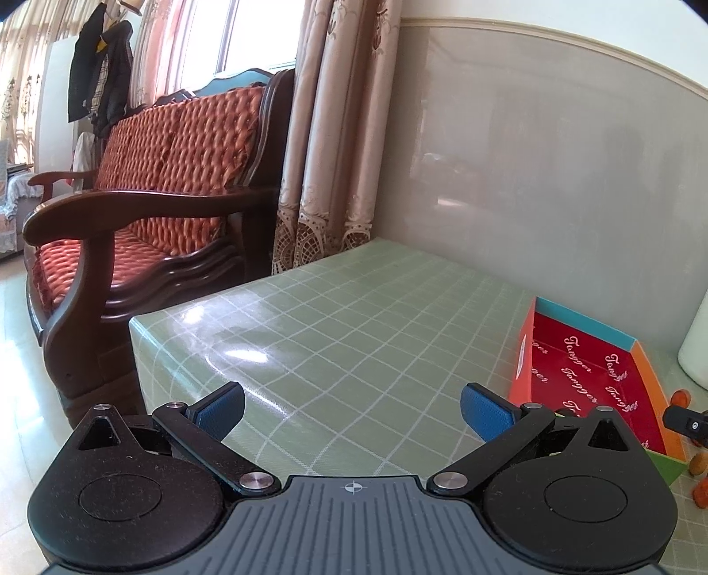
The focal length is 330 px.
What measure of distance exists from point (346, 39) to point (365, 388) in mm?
634

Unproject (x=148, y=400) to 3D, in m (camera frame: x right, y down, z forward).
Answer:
(-0.210, 0.096, 0.282)

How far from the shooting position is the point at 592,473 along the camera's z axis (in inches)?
2.07

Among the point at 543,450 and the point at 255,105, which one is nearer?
the point at 543,450

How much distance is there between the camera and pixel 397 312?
39.1cm

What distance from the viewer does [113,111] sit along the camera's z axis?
1.21 metres

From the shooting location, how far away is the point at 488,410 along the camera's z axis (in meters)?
0.11

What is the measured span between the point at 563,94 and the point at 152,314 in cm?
73.5

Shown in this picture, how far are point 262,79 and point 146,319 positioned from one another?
0.74 meters

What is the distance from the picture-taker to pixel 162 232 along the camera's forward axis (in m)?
0.88

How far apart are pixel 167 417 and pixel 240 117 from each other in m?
0.83

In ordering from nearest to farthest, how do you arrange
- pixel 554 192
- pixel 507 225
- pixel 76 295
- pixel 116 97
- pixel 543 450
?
pixel 543 450
pixel 76 295
pixel 554 192
pixel 507 225
pixel 116 97

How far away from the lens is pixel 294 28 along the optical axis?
0.81 meters

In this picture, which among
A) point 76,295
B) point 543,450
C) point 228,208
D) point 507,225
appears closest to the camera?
point 543,450

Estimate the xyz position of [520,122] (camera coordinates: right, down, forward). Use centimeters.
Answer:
(31.4, -35.0, 49.7)

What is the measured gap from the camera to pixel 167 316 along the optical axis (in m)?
0.30

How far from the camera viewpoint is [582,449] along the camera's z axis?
0.205 feet

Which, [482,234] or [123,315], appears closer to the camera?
[123,315]

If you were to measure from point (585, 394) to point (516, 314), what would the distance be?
0.595 ft

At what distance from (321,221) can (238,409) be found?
0.57 m

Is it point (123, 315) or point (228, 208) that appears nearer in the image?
point (123, 315)

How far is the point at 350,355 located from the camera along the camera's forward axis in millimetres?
301

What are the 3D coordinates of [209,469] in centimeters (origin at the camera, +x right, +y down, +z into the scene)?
(-3.3, 3.7, 6.3)
